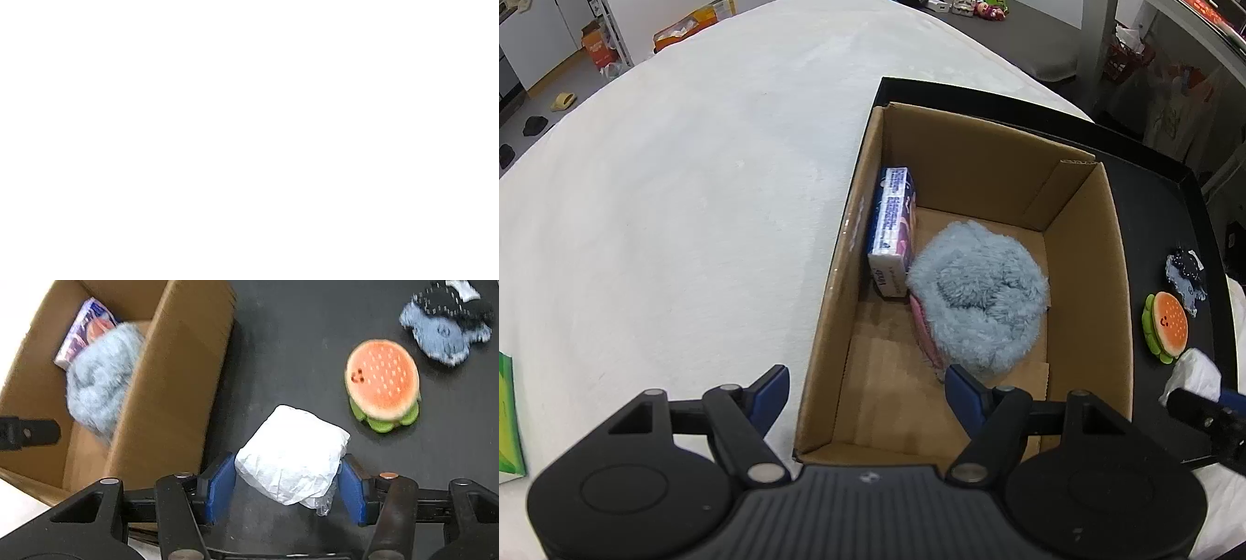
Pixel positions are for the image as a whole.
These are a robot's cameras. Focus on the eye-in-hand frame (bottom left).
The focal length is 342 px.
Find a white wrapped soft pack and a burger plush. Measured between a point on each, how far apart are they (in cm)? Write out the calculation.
White wrapped soft pack: pixel (292, 460), depth ≈ 12.1 cm
Burger plush: pixel (383, 387), depth ≈ 20.8 cm
Offset in the image plane ≈ 6.3 cm
Depth offset = 20.8 - 12.1 = 8.7 cm
Total distance = sqrt(offset in the image plane^2 + depth offset^2) = sqrt(6.3^2 + 8.7^2) = 10.7 cm
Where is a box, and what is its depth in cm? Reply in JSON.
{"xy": [168, 351], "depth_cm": 19.5}
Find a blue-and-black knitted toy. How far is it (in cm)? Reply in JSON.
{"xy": [448, 324], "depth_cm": 22.8}
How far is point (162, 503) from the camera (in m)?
0.079
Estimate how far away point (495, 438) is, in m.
0.202
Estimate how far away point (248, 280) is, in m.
0.318
